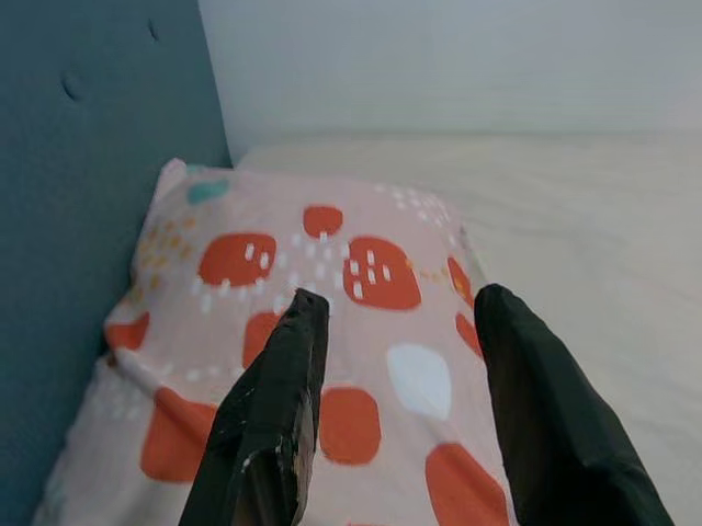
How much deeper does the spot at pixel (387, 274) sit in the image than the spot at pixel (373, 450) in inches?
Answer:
About 4.4 inches.
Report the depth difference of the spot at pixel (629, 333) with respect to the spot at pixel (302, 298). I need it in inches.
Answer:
About 15.9 inches.
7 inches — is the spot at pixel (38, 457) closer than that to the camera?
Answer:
No.
